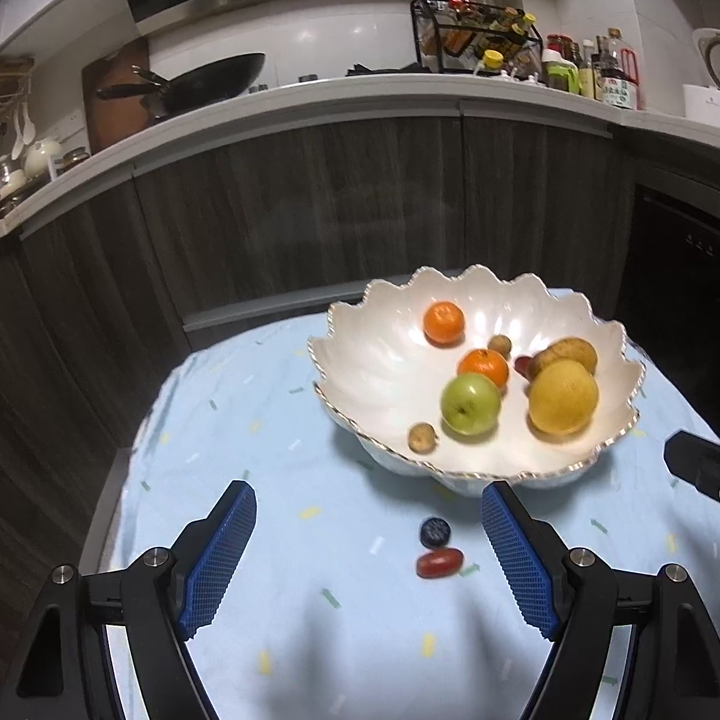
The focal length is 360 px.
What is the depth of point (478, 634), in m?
0.168
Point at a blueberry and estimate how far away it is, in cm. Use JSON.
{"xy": [435, 530], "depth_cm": 21.8}
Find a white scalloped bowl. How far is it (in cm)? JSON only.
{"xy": [383, 377], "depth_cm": 34.5}
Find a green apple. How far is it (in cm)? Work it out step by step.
Location: (471, 401)
Endpoints: (470, 372), (470, 435)
Size in the image = 435 − 372 = 63 px
Real size ≈ 4.8 cm
Depth = focal length × real size / size in the image = 360 × 4.8 / 63 = 27.4 cm
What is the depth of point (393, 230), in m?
0.605
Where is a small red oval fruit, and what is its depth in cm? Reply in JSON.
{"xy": [435, 564], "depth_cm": 19.9}
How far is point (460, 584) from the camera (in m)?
0.196
